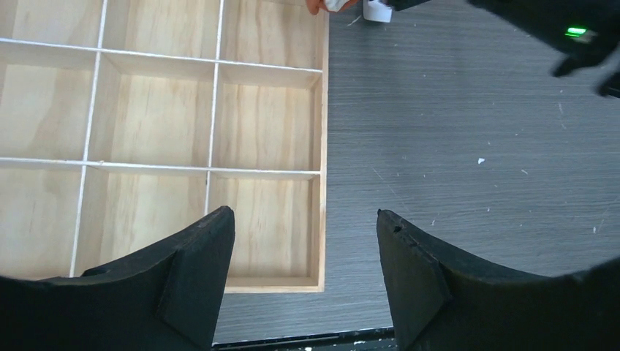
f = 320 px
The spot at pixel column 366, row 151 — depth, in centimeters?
37.7 cm
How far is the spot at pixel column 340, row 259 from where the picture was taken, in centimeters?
35.5 cm
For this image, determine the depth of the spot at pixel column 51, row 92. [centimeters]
32.6 cm
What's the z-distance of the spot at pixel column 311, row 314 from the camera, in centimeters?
34.2 cm
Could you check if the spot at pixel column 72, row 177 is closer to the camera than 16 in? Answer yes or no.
yes
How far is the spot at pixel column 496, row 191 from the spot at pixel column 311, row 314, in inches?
10.8 in
